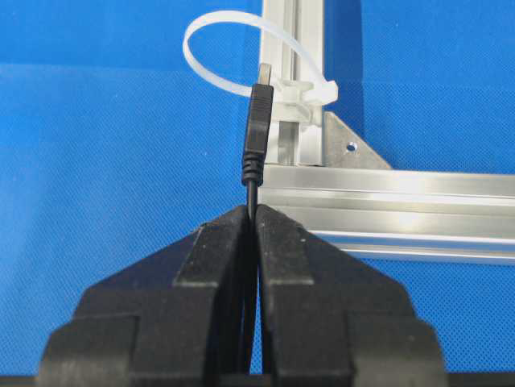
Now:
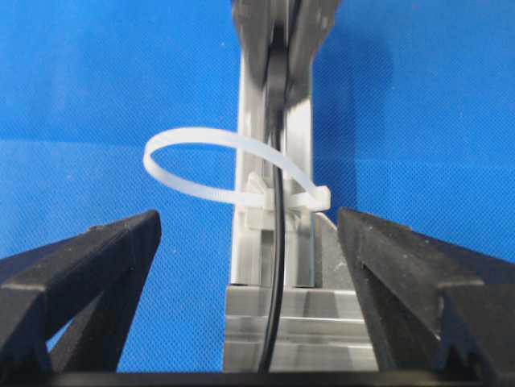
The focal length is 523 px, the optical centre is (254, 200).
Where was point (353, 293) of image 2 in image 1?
[359, 171]
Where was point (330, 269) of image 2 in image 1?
[338, 155]
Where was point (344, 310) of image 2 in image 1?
[349, 184]
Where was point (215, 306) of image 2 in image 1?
[240, 197]
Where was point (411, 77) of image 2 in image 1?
[414, 17]
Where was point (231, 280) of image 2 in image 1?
hidden
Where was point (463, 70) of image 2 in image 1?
[460, 10]
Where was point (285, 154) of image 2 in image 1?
[301, 66]
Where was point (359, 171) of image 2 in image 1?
[366, 91]
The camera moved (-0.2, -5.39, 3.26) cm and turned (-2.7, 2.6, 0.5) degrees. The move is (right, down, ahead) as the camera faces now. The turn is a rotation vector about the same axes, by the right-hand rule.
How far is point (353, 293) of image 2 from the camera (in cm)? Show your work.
Same point in image 1: (359, 171)
Lens distortion: small
Corrected for the turn = (359, 171) rotated by (2.7, -2.6, -0.5) degrees = (334, 146)
Shift in y = 146 − 293 = -147 px
Pixels from centre = 146 − 200 = -54 px
Depth = (focal length × move down − pixels from centre × move ahead) ÷ shift = (523 × (-5.39) − (-54) × 3.26) ÷ (-147) = (-2818.97 − (-176.04)) ÷ (-147) = -2642.93 ÷ (-147) = 18.0 cm
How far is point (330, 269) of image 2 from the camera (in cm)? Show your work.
Same point in image 1: (338, 155)
Lens distortion: small
Corrected for the turn = (338, 155) rotated by (2.7, -2.6, -0.5) degrees = (314, 130)
Shift in y = 130 − 269 = -139 px
Pixels from centre = 130 − 200 = -70 px
Depth = (focal length × move down − pixels from centre × move ahead) ÷ shift = (523 × (-5.39) − (-70) × 3.26) ÷ (-139) = (-2818.97 − (-228.2)) ÷ (-139) = -2590.77 ÷ (-139) = 18.6 cm
